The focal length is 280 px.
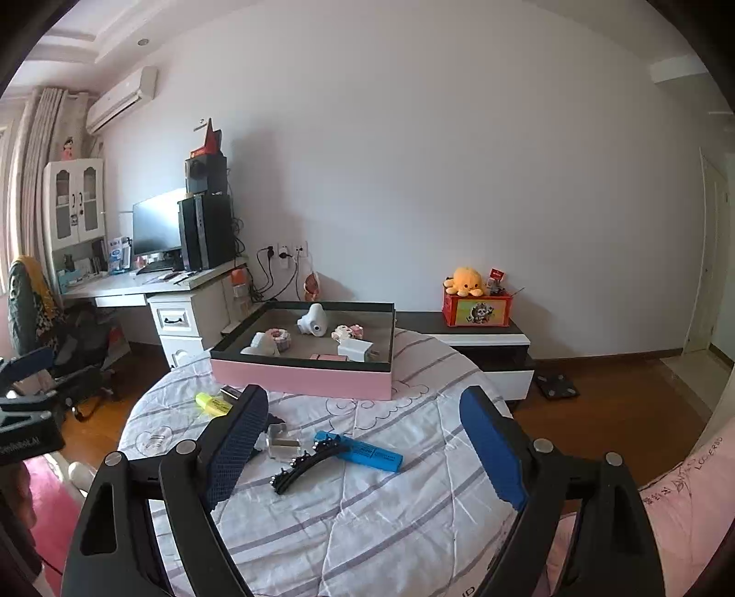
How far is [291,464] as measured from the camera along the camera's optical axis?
0.253 meters

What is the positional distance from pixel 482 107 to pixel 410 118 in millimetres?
406

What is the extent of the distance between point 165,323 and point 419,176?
4.632 ft

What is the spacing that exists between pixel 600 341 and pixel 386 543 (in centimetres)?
207.8

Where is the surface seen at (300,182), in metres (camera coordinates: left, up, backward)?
(0.314, 0.683, -1.330)

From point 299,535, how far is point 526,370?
4.194ft

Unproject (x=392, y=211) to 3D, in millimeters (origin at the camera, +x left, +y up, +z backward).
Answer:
(-152, 518, -1345)

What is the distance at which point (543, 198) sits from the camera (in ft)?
4.000

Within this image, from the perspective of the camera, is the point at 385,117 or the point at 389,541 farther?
the point at 385,117

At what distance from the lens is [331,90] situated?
1.140 metres

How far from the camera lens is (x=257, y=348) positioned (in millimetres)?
428

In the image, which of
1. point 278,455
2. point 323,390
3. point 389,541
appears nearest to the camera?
point 389,541

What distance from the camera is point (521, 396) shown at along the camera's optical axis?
1219 millimetres

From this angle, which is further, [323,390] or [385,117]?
[385,117]

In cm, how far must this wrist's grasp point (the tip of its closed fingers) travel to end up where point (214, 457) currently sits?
7.7

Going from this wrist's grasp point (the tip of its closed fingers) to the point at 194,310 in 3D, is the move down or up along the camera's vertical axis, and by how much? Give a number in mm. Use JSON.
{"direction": "up", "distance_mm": 56}

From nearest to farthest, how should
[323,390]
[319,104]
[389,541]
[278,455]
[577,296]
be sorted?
[389,541] < [278,455] < [323,390] < [319,104] < [577,296]

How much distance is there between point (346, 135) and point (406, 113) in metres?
0.332

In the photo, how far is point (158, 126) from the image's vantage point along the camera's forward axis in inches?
48.54

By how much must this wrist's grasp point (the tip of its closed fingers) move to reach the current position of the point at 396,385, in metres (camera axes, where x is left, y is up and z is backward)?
(-0.050, -0.066, -0.274)

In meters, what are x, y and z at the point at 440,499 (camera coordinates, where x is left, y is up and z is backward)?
(-0.074, -0.172, -0.216)

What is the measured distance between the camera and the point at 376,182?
1.302 m

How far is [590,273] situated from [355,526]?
185.3 centimetres

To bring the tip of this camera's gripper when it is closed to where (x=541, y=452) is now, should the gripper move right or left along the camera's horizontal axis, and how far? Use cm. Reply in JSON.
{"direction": "right", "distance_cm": 5.3}

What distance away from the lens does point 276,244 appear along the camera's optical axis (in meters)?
1.456

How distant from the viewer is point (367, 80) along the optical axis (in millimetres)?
1107

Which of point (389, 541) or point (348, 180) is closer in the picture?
point (389, 541)
